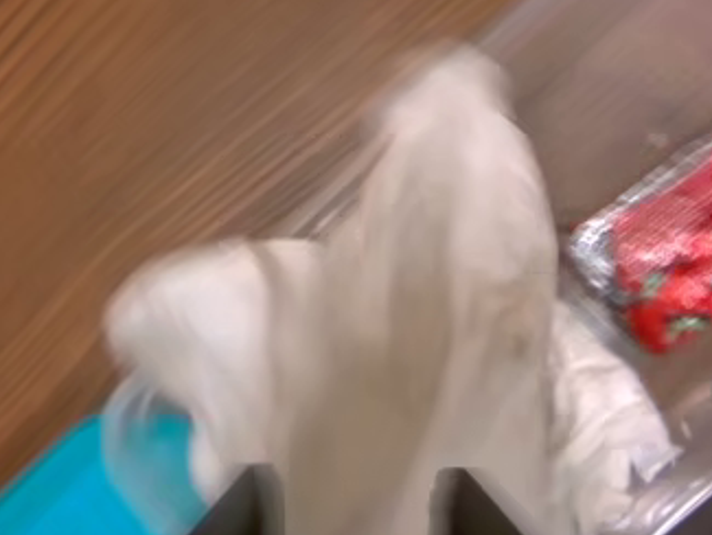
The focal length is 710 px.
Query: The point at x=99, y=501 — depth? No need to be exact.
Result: It's 0.30 metres away.
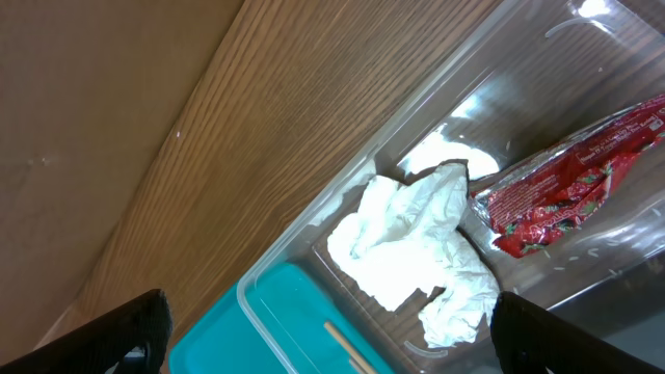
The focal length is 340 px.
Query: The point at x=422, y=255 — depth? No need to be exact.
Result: It's 0.26 metres away.
